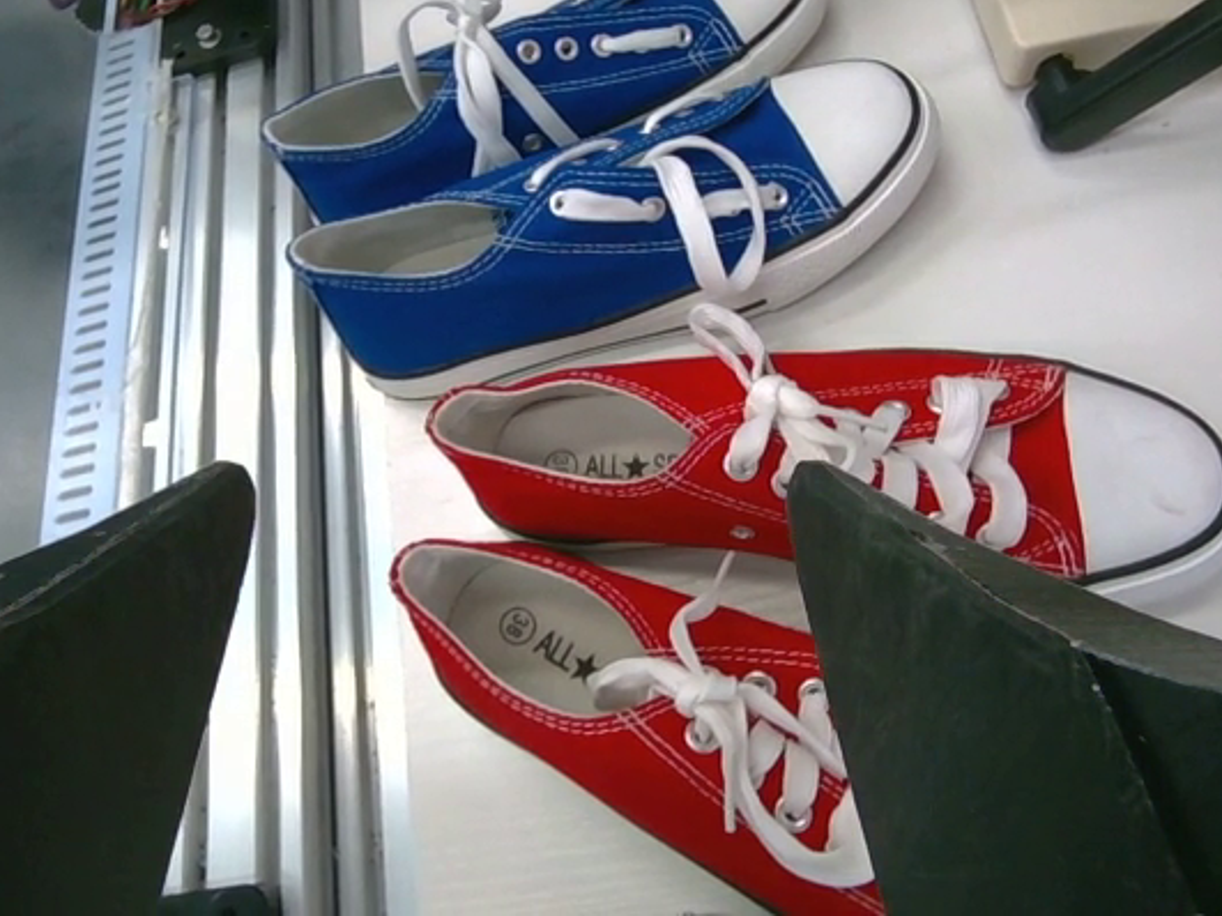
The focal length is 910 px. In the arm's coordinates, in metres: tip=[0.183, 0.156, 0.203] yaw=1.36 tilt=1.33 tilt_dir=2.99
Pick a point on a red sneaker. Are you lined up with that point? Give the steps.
Red sneaker: at (684, 710)
Going straight down, the gripper lands at: (625, 634)
Offset right in the image ≈ 0.017 m
Offset up in the image ≈ -0.023 m
Image right, in the arm's axes = (cos(yaw), sin(yaw)) = (cos(1.36), sin(1.36)) = (0.209, 0.978)
Image up, in the arm's axes = (-sin(yaw), cos(yaw)) = (-0.978, 0.209)
Move = offset right × image right + offset up × image up = 0.017 × (0.209, 0.978) + (-0.023) × (-0.978, 0.209) = (0.026, 0.012) m
New position = tip + move = (0.183, 0.156) + (0.026, 0.012) = (0.209, 0.168) m
Distance to move = √(0.026² + 0.012²) = 0.029 m
Lined up (within 0.02 m)? 0.029 ≥ 0.02, so no
